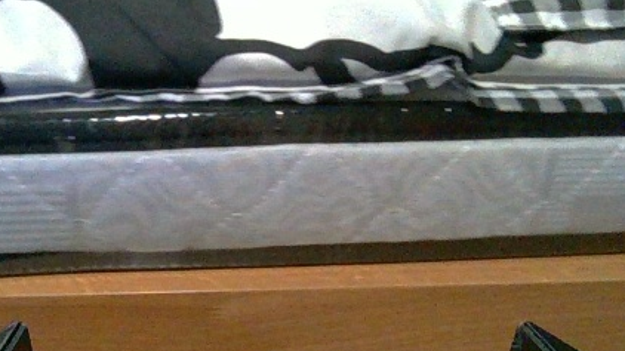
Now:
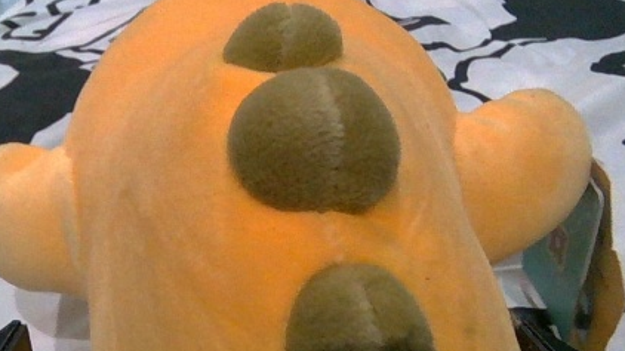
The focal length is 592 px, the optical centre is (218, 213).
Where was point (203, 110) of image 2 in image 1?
out of view
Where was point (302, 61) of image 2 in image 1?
out of view
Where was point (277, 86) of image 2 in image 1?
out of view
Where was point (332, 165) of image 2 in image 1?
out of view
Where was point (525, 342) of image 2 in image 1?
on the gripper
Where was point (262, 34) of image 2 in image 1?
out of view
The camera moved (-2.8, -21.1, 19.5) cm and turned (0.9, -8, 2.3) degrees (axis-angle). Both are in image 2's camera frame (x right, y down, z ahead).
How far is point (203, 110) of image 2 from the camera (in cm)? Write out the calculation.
Match in image 1: out of view, so can't triangulate
Depth ~ 8.4 cm
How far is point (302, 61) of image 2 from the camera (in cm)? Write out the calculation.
Match in image 1: out of view, so can't triangulate
Depth ~ 8.2 cm
